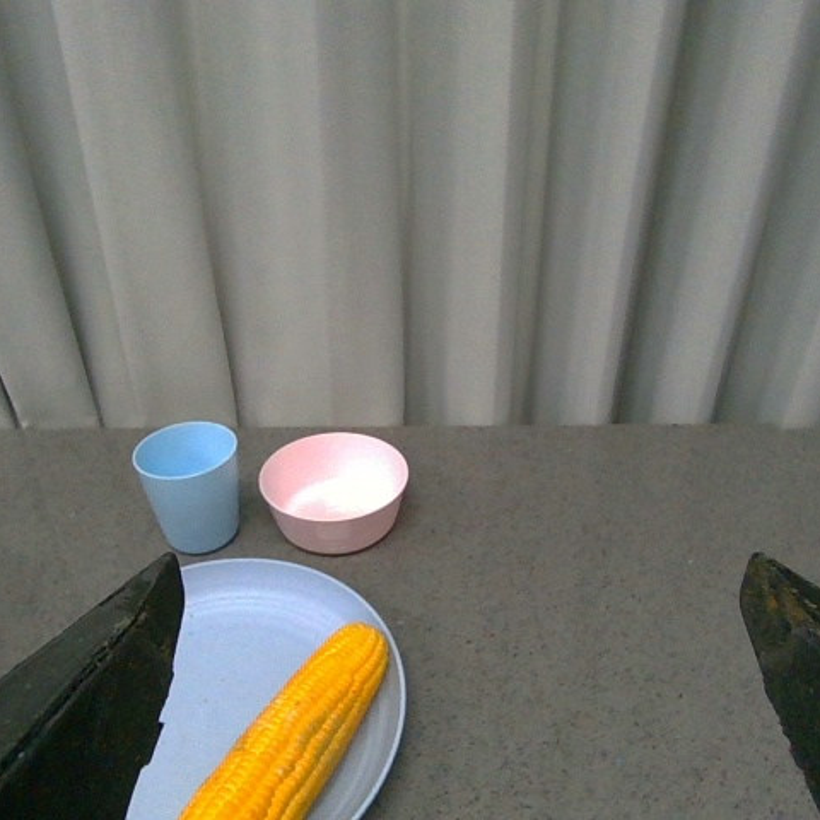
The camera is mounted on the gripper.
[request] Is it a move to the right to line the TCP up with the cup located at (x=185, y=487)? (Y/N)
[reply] N
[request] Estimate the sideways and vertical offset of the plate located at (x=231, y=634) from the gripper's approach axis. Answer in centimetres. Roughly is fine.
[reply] It's 12 cm left and 29 cm down in the gripper's frame.
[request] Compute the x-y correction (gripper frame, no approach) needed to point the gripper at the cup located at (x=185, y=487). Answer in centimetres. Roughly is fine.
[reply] To line the gripper up with the cup located at (x=185, y=487) in its own frame, it should move 16 cm left and 22 cm down.
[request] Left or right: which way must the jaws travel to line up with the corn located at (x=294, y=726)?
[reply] Left, I think.
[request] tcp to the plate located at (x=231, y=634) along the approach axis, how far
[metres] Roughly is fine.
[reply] 0.25 m from the fingertips.
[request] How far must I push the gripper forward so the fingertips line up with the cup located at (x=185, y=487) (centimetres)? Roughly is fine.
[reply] 33 cm ahead.
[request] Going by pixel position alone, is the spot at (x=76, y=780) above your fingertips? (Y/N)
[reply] N.
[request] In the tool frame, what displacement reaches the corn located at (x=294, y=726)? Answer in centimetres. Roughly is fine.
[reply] In the gripper's own frame, the offset from the fingertips to the corn located at (x=294, y=726) is 6 cm left, 24 cm down and 15 cm forward.
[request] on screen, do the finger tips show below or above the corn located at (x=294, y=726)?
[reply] In the image, the finger tips are above the corn located at (x=294, y=726).
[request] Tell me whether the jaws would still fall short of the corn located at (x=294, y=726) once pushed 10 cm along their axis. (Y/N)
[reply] Y
